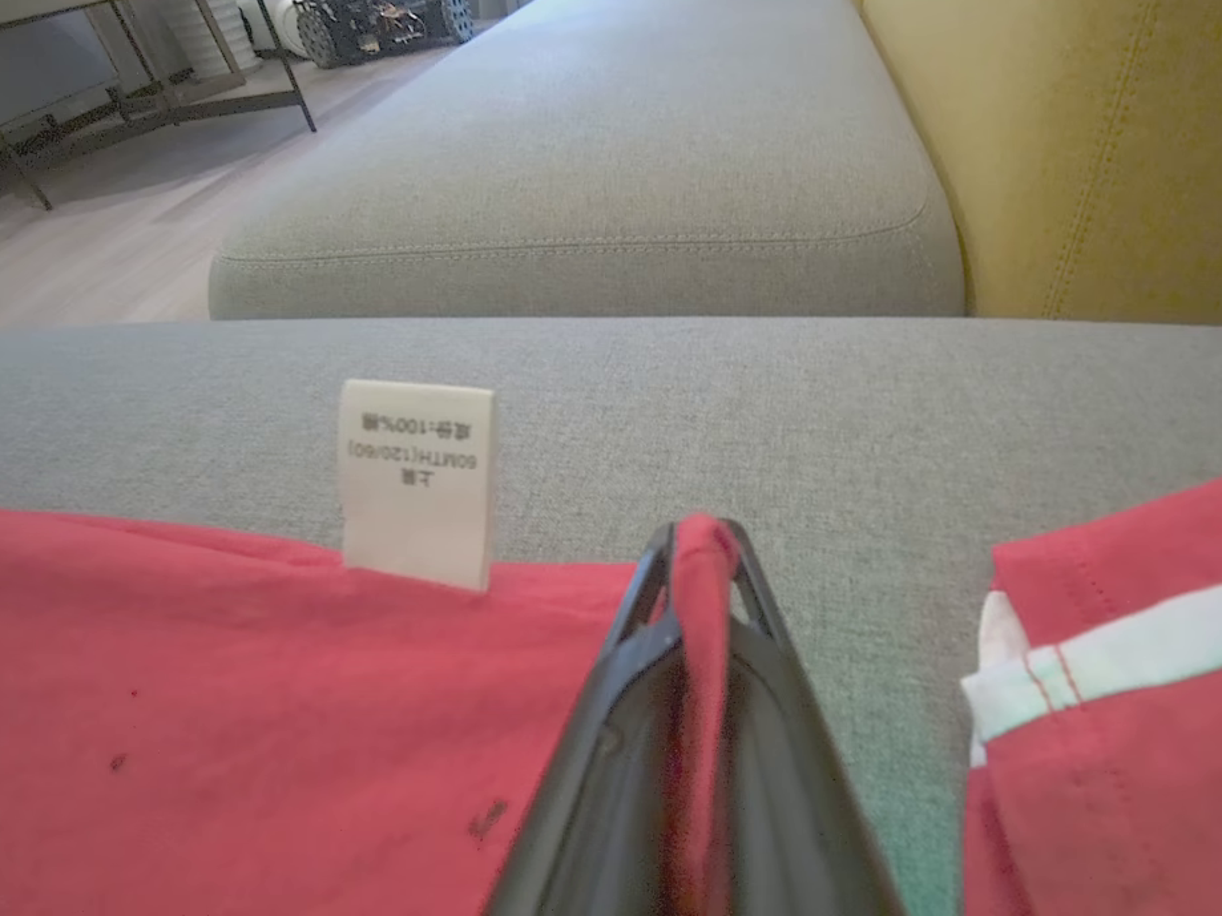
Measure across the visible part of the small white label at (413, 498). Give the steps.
True span ~ 3.2 cm
Edges: (410, 577), (419, 384)
Span in the image = sqrt((419 - 410)**2 + (577 - 384)**2) = 193 px
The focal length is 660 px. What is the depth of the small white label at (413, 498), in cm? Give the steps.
Distance = focal length * true span / span in the image = 660 * 3.2 / 193 = 10.9 cm
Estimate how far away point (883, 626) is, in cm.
14.4
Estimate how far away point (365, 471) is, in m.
0.104
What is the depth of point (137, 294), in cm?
122.5
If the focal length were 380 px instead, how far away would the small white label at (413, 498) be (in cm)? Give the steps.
Distance = focal length * true span / span in the image = 380 * 3.2 / 193 = 6.3 cm
